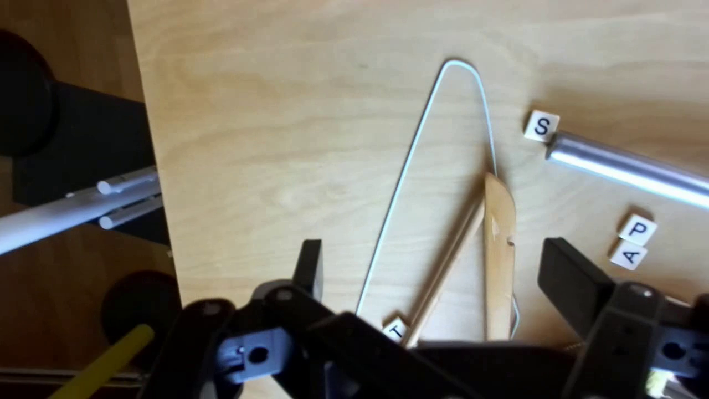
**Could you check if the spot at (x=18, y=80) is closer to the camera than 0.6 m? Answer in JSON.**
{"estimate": false}

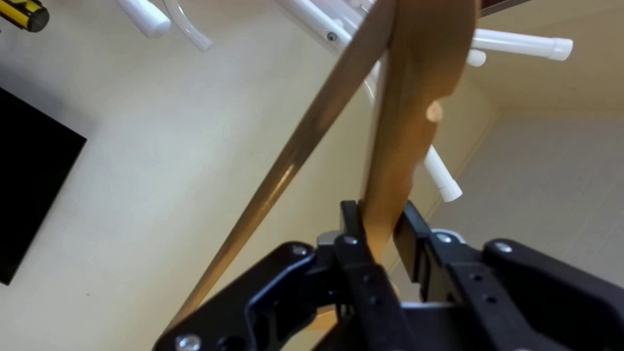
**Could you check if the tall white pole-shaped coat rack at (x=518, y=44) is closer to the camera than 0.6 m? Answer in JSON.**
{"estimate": true}

